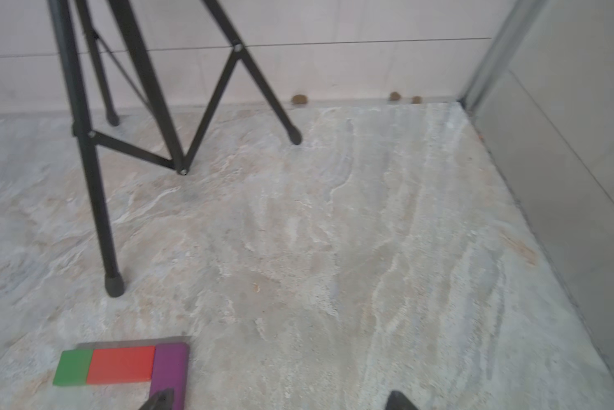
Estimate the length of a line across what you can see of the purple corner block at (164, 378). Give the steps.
Physical size ≈ 3.2 cm
Opposite edges: (151, 377), (186, 381)
Apparent size = √((186 - 151)² + (381 - 377)²) = 35 px
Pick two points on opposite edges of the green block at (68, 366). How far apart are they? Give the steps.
Physical size ≈ 3.0 cm
Opposite edges: (58, 364), (88, 370)
Apparent size = √((88 - 58)² + (370 - 364)²) = 31 px
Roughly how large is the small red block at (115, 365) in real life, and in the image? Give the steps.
Physical size ≈ 5.8 cm
Opposite edges: (89, 367), (152, 363)
Apparent size = √((152 - 89)² + (367 - 363)²) = 63 px
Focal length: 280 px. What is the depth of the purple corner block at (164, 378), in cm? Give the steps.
Distance = focal length × physical size / apparent size = 280 × 3.2 / 35 = 25.6 cm
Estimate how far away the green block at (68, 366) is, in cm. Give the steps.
Distance = focal length × physical size / apparent size = 280 × 3.0 / 31 = 27.1 cm
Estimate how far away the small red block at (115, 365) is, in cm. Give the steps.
Distance = focal length × physical size / apparent size = 280 × 5.8 / 63 = 25.8 cm
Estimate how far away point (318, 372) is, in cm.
26.8
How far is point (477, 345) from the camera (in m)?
0.278
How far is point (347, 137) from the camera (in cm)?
43.6
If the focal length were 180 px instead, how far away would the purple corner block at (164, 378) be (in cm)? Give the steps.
Distance = focal length × physical size / apparent size = 180 × 3.2 / 35 = 16.5 cm
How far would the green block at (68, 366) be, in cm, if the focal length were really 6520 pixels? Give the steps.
Distance = focal length × physical size / apparent size = 6520 × 3.0 / 31 = 631.0 cm
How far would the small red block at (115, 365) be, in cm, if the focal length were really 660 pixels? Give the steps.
Distance = focal length × physical size / apparent size = 660 × 5.8 / 63 = 60.8 cm
